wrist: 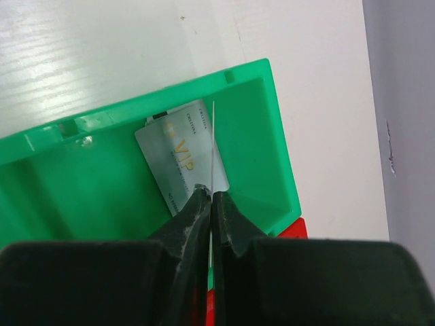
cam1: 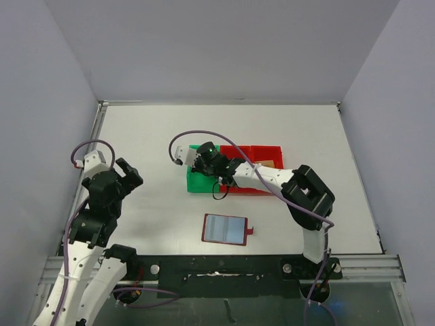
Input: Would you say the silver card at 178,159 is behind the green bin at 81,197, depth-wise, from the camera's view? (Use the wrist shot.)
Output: yes
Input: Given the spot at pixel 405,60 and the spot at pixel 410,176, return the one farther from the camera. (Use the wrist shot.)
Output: the spot at pixel 410,176
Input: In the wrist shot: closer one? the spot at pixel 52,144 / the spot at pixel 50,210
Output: the spot at pixel 52,144
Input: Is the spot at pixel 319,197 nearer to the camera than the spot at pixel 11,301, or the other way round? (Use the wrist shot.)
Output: the spot at pixel 11,301
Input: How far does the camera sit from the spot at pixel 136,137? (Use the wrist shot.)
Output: roughly 7.9 inches
